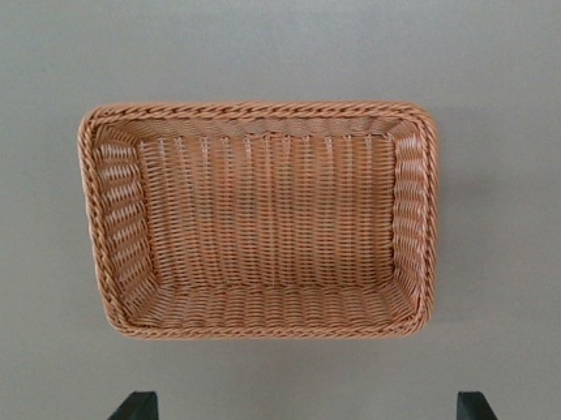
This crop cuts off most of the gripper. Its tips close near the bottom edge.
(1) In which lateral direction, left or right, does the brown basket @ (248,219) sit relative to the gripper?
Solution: left
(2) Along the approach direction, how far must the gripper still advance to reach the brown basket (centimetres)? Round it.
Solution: 40 centimetres
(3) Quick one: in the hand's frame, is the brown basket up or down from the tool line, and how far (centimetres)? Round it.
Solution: up by 2 centimetres
